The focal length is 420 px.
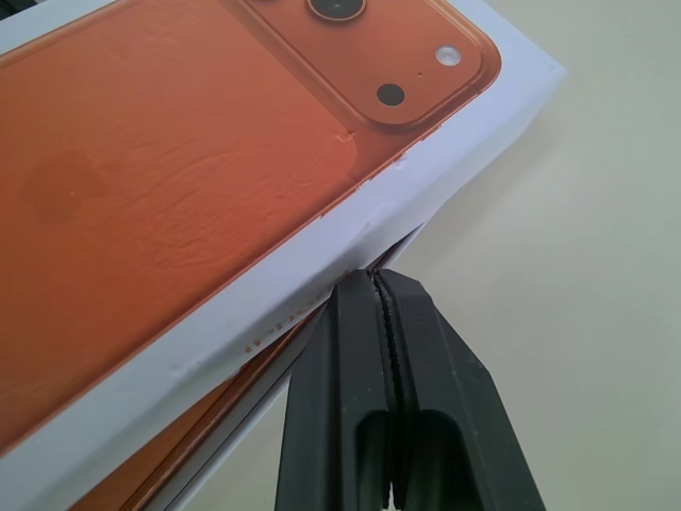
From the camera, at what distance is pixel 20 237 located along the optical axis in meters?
0.09

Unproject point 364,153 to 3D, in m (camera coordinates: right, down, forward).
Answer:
(0.007, -0.023, 0.096)

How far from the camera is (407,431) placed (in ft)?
0.20

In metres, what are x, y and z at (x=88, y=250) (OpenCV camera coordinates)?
(-0.050, -0.001, 0.085)

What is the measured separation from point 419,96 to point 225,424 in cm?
9.1

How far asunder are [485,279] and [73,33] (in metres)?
0.14

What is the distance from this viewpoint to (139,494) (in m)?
0.09

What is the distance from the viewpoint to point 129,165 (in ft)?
0.30

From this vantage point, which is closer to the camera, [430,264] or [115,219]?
[115,219]

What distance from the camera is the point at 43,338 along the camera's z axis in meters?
0.08

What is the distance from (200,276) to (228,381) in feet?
0.10

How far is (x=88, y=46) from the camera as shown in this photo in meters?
0.10

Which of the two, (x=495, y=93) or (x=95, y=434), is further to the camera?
(x=495, y=93)

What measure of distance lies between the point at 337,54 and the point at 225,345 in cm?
7.6

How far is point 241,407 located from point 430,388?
56 millimetres

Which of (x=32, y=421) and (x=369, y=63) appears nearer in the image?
(x=32, y=421)

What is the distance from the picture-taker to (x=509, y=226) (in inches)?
5.60

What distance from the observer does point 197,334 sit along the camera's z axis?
0.261 ft

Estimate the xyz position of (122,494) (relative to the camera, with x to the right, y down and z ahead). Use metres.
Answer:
(-0.044, 0.050, 0.087)

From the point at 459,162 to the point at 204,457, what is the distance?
0.09 meters

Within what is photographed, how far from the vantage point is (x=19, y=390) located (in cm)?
7.4
